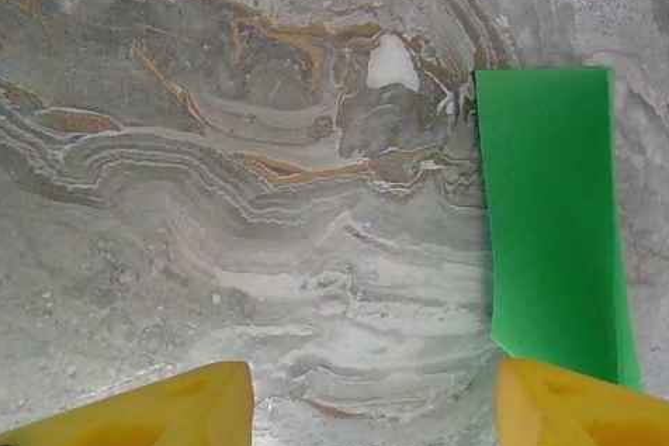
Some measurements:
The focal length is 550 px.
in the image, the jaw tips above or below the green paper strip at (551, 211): below
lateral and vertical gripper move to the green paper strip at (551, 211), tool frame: 2.7 inches to the right and 1.1 inches down
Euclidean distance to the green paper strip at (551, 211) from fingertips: 5.3 inches
